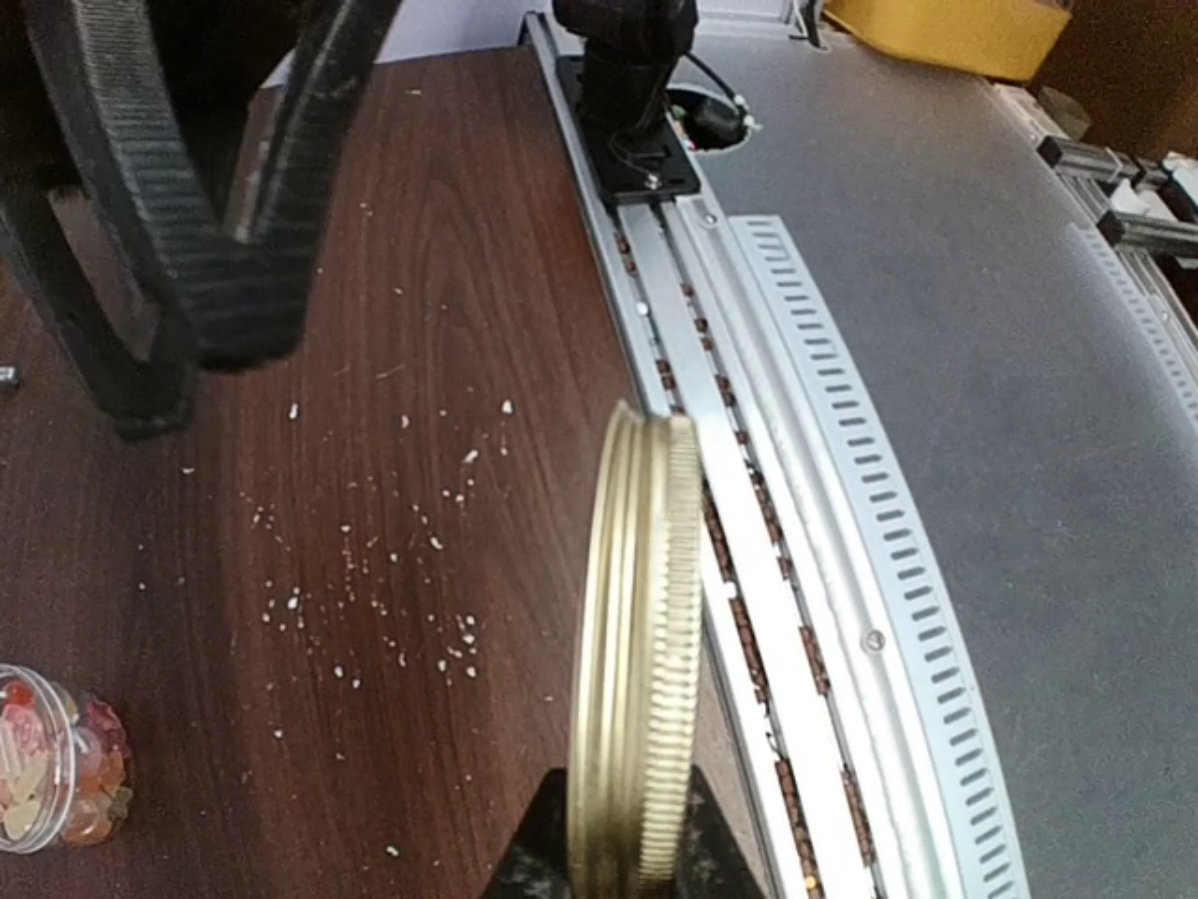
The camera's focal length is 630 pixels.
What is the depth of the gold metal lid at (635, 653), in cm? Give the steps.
Actual span: about 1.2 cm
Edges: (579, 649), (698, 658)
Span in the image = sqrt((698 - 579)^2 + (658 - 649)^2) = 119 px
Distance = focal length * actual span / span in the image = 630 * 1.2 / 119 = 6.4 cm
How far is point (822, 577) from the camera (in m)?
0.29
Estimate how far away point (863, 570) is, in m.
0.30
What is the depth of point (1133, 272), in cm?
44.6
